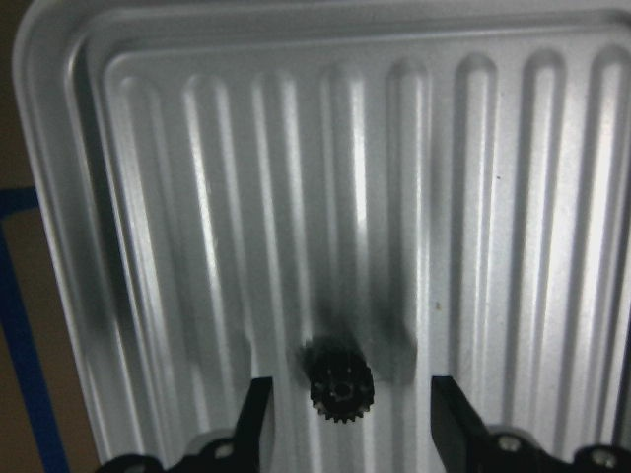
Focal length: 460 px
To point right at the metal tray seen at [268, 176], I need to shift 2.7 cm left and 7.8 cm up.
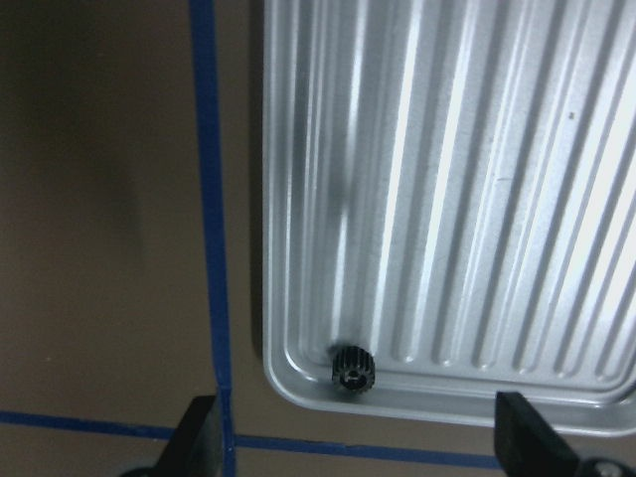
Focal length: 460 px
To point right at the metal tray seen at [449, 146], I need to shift 4.1 cm right and 9.2 cm up.
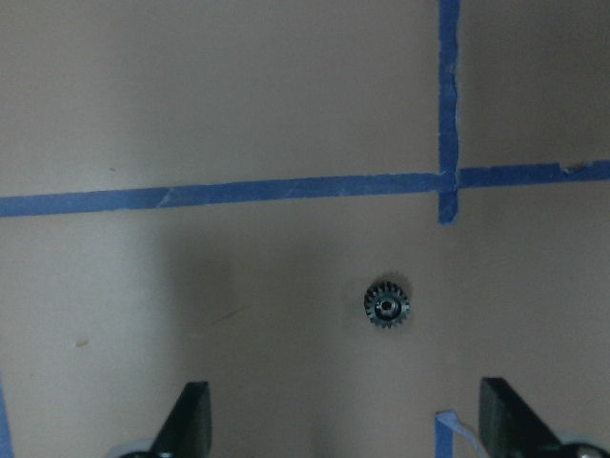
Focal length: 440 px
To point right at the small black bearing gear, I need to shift 2.7 cm right and 1.5 cm up.
